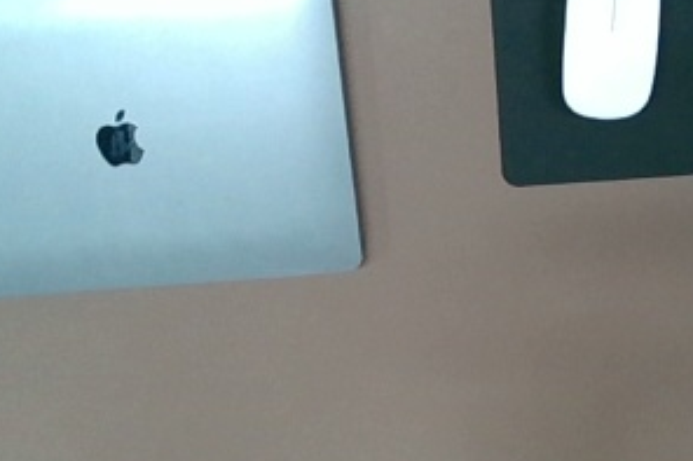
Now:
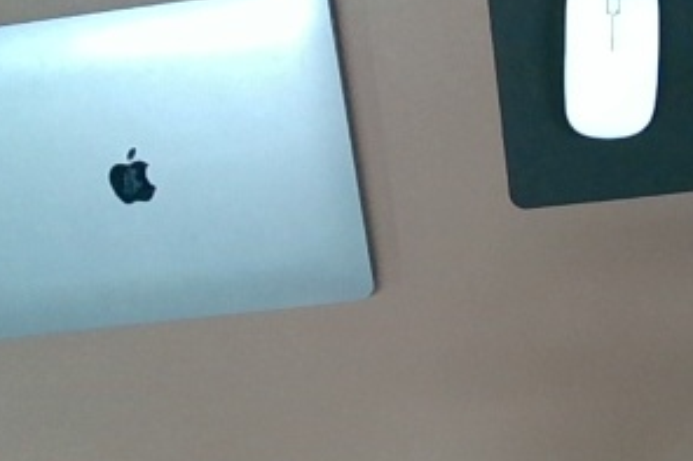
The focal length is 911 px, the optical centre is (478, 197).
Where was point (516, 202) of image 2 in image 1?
[508, 179]
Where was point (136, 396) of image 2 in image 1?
[116, 362]
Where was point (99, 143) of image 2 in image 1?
[87, 104]
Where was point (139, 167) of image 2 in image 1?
[127, 129]
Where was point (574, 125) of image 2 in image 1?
[570, 104]
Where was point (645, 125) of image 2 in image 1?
[640, 107]
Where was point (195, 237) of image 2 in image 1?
[182, 203]
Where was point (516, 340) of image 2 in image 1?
[502, 317]
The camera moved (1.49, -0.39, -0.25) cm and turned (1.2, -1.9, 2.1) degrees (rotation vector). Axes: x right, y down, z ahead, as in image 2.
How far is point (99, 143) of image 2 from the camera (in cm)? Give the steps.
Match in image 1: (87, 104)
Lens distortion: small
Corrected for the turn = (87, 104) rotated by (-1.2, 1.9, -2.1) degrees = (120, 138)
Shift in x = 120 - 99 = 21 px
Pixels from centre = 120 - 478 = -358 px
Depth = (focal length · move right - pixels from centre · move ahead) / shift = (911 · 1.49 - (-358) · (-0.25)) / 21 = (1357.39 - 89.5) / 21 = 1267.89 / 21 = 60.4 cm
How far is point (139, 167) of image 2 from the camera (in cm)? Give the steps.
Match in image 1: (127, 129)
Lens distortion: small
Corrected for the turn = (127, 129) rotated by (-1.2, 1.9, -2.1) degrees = (160, 161)
Shift in x = 160 - 139 = 21 px
Pixels from centre = 160 - 478 = -318 px
Depth = (focal length · move right - pixels from centre · move ahead) / shift = (911 · 1.49 - (-318) · (-0.25)) / 21 = (1357.39 - 79.5) / 21 = 1277.89 / 21 = 60.9 cm
